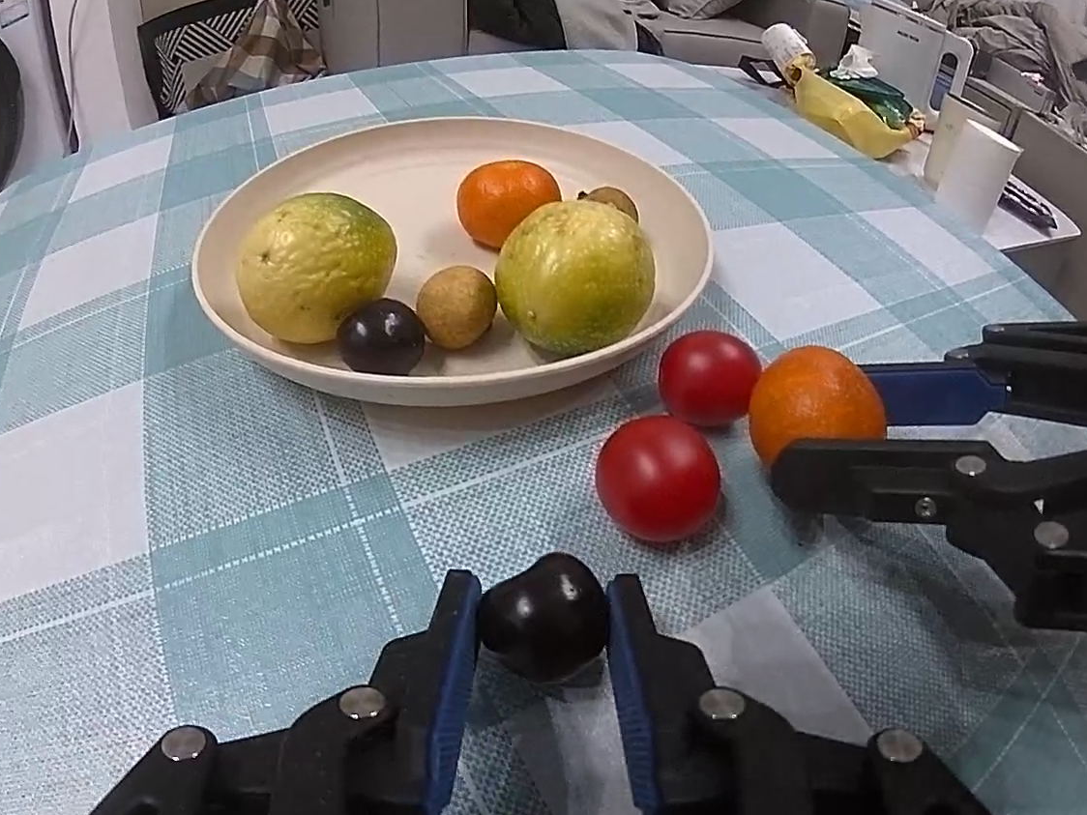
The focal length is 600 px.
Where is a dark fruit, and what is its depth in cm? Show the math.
Pixel: (383, 333)
Edges: (337, 336), (425, 336)
Apparent size = 425 - 337 = 88 px
True size ≈ 2.6 cm
Distance from the camera = focal length × true size / apparent size = 600 × 2.6 / 88 = 17.7 cm
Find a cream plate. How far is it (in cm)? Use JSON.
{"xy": [404, 171], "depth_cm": 26.7}
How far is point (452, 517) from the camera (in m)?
0.154
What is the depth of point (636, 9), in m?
1.120
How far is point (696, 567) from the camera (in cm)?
14.9
